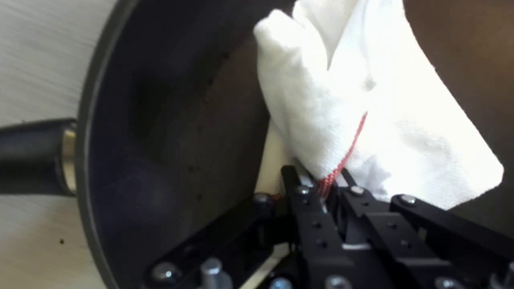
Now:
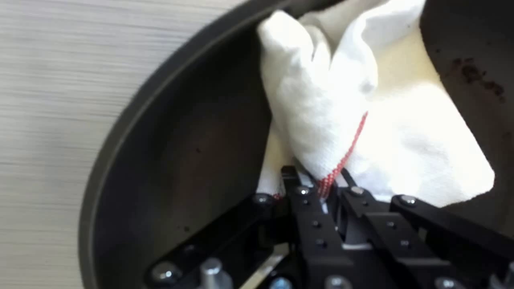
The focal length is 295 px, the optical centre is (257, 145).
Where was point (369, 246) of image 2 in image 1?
on the gripper
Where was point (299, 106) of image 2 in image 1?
moved
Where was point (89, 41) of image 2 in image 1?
out of view
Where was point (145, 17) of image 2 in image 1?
out of view
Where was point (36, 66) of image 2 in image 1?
out of view
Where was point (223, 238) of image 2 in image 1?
on the gripper
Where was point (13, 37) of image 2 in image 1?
out of view
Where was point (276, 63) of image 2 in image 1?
moved
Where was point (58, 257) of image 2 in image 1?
out of view
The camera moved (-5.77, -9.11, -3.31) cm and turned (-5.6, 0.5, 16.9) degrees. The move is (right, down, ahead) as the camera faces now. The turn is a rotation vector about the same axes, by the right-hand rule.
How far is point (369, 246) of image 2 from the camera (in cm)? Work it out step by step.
In image 1: it moves with the camera, so can't triangulate
Depth by eye ≈ 10.0 cm
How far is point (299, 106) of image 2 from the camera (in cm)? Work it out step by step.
In image 1: it moved, so can't triangulate
Depth by eye ≈ 14.1 cm
